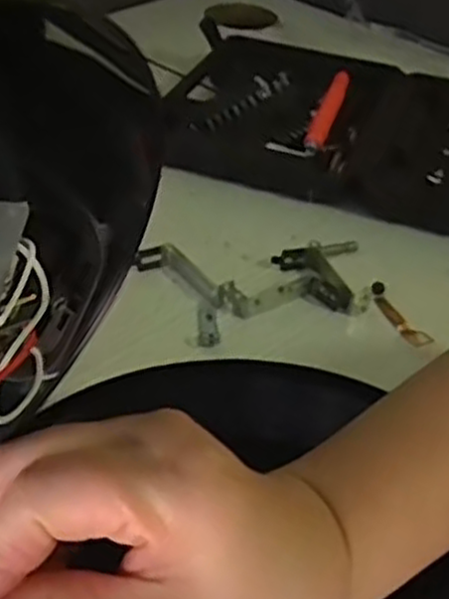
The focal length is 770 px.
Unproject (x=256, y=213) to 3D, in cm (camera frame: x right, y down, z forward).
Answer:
(2.3, -6.1, 54.6)

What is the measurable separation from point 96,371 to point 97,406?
80mm

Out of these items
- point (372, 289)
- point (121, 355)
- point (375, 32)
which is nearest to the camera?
point (121, 355)

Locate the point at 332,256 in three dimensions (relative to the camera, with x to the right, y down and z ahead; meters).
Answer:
(0.072, -0.028, 0.514)

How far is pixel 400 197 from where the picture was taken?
543mm

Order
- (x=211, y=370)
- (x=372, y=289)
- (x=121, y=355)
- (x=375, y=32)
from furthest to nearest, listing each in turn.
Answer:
(x=375, y=32), (x=372, y=289), (x=121, y=355), (x=211, y=370)

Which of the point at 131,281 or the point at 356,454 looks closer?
the point at 356,454

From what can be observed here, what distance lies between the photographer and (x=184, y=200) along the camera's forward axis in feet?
1.766

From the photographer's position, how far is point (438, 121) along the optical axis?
642mm

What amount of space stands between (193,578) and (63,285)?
179mm

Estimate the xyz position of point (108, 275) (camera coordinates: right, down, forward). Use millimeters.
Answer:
(-51, -10, 342)

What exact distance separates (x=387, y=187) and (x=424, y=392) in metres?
0.287

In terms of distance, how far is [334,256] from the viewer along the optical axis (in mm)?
513

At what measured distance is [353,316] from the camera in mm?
465

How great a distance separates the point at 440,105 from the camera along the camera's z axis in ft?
2.133

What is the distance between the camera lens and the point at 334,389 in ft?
1.189

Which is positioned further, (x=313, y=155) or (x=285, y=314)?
(x=313, y=155)

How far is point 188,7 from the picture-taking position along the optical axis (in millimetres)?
832

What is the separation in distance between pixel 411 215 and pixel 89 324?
28.4 cm

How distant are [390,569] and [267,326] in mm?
222

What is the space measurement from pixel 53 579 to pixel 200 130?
1.448ft

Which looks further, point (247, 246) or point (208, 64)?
point (208, 64)

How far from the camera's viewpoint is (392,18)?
0.779 meters
